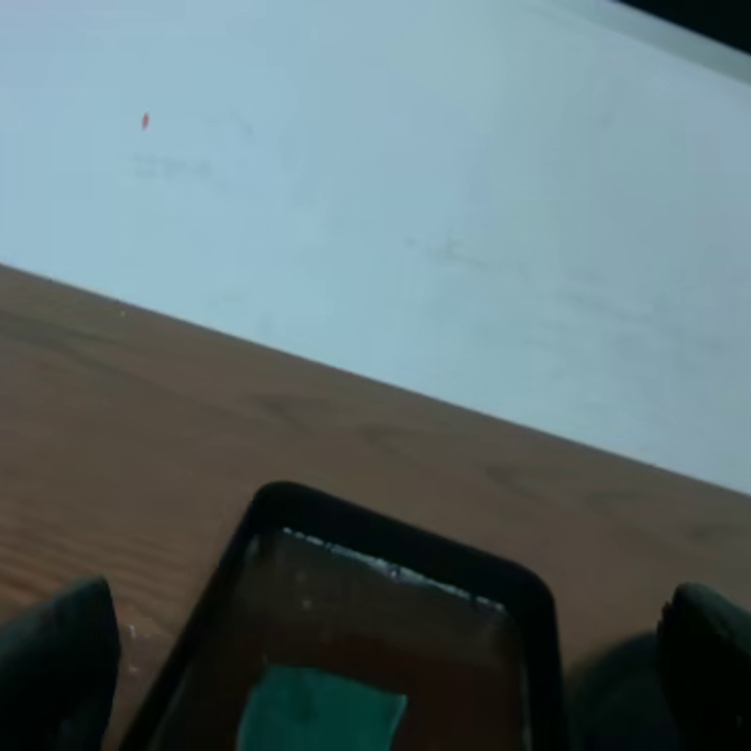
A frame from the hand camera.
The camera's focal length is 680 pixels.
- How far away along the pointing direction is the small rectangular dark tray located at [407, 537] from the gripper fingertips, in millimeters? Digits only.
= 252
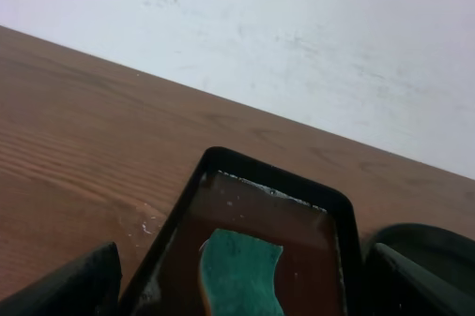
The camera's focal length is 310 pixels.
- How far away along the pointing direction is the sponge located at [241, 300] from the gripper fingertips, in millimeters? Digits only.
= 86
